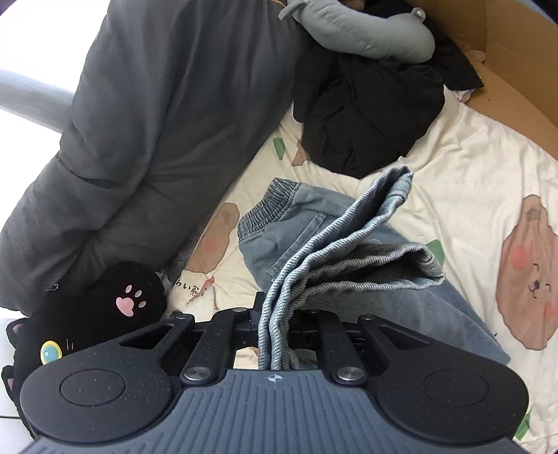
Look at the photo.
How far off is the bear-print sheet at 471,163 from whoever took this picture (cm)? 35 centimeters
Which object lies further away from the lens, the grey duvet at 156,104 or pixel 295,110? Pixel 295,110
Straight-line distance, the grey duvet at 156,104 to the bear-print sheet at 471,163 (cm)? 58 centimeters
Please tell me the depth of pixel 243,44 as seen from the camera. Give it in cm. 38 centimeters
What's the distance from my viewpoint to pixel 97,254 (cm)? 54 centimeters
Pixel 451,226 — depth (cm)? 36 centimeters
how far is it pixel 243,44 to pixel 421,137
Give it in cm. 37 centimeters
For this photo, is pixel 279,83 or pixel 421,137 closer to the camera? Pixel 421,137
